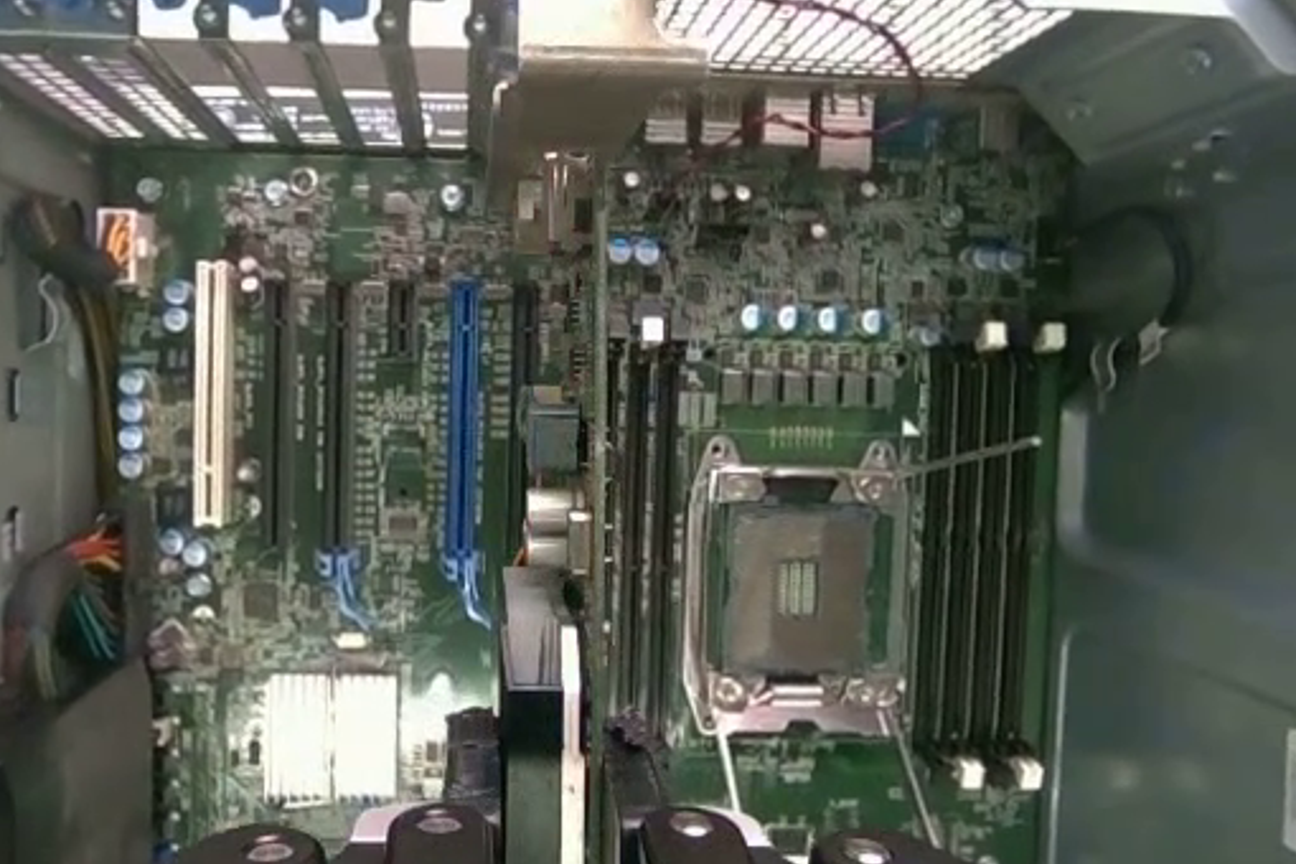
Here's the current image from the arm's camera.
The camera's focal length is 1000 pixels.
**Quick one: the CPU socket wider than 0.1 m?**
No

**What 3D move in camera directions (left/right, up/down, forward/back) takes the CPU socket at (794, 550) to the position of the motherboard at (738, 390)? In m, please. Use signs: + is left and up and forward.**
(0.021, 0.055, -0.007)

